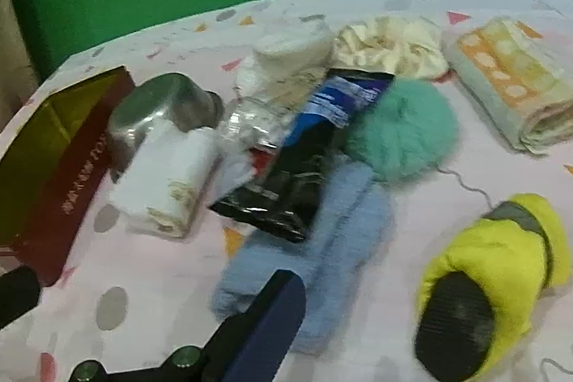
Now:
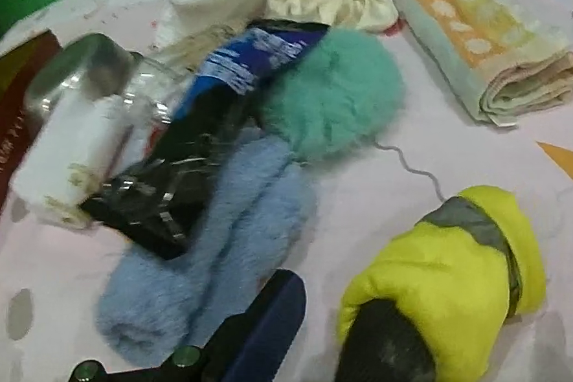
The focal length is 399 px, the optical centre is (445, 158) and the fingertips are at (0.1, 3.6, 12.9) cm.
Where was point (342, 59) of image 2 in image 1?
[409, 102]
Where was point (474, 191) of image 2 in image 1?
[519, 197]
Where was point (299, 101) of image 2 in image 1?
[379, 135]
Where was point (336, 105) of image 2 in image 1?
[409, 138]
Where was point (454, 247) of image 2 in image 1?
[506, 233]
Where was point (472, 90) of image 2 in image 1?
[511, 126]
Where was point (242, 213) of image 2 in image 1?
[341, 218]
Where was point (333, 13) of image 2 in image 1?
[394, 64]
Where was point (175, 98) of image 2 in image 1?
[279, 130]
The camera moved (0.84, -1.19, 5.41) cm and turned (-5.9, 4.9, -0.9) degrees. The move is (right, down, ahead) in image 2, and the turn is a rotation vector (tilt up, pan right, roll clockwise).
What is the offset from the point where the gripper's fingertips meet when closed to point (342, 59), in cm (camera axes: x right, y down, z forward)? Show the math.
Match in image 1: (409, 102)
Lens distortion: too large to triangulate
Estimated depth ≈ 19.6 cm
Right of the camera ≈ -5.3 cm
Down from the camera ≈ -5.1 cm
From the fingertips = (right, down, depth) - fingertips = (-5.3, -5.1, 19.6) - (0.1, 3.6, 12.9) = (-5.4, -8.7, 6.7) cm
Is that point where the fingertips would close? no
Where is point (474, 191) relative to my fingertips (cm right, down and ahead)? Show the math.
Match in image 1: (519, 197)
Lens distortion: small
Corrected for the turn = (519, 197) rotated by (5.9, -4.9, 0.9) degrees = (484, 156)
Disparity in y = 156 - 191 = -35 px
Pixels from centre = 156 - 158 = -2 px
Depth = (focal length · move down - pixels from centre · move ahead) / disparity = (399 · (-1.19) - (-2) · 5.41) / (-35) = (-474.81 - (-10.82)) / (-35) = -463.99 / (-35) = 13.3 cm
Right of the camera = (x - centre x) · depth / focal length = (474 - 445) · 13.3 / 399 = 1.0 cm
Down from the camera = (y - centre y) · depth / focal length = (191 - 158) · 13.3 / 399 = 1.1 cm
From the fingertips = (right, down, depth) - fingertips = (1.0, 1.1, 13.3) - (0.1, 3.6, 12.9) = (0.9, -2.5, 0.4) cm
Is that point where the fingertips would close? no
